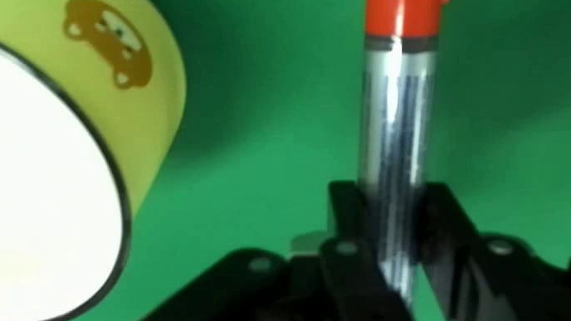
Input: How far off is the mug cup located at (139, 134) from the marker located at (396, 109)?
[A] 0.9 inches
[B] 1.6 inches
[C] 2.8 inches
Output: C
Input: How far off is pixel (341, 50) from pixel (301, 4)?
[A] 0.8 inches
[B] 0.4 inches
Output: A
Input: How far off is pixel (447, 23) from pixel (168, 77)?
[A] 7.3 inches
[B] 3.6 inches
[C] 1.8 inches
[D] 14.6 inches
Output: B
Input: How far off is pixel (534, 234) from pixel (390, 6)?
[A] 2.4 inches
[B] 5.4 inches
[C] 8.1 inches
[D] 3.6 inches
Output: B
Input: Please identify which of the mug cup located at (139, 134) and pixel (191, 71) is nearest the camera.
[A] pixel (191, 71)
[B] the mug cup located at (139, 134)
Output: B
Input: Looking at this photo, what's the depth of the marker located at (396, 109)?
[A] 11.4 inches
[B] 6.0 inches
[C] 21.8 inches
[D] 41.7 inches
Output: B
